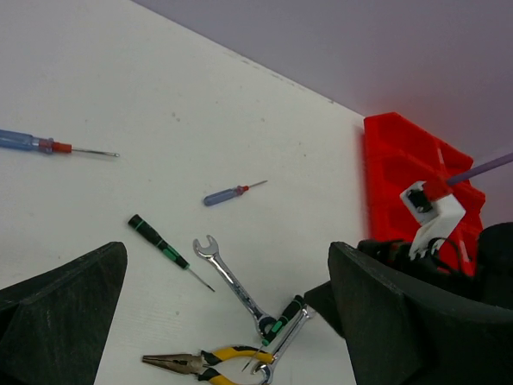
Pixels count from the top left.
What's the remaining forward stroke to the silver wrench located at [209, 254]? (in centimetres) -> Around 17.1 centimetres to go.
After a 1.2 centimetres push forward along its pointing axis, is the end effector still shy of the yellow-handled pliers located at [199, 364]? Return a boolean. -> true
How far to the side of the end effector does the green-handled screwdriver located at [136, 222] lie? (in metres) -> 0.126 metres left.
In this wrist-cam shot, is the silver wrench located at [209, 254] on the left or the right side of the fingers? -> left
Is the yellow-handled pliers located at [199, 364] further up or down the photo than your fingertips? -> In the photo, the yellow-handled pliers located at [199, 364] appears further down.
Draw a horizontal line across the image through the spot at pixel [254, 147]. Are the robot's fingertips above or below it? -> In the image, the robot's fingertips are below the spot at pixel [254, 147].
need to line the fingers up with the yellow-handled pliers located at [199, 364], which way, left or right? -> Going by the photo, left.
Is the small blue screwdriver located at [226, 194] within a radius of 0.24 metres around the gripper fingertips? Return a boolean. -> false
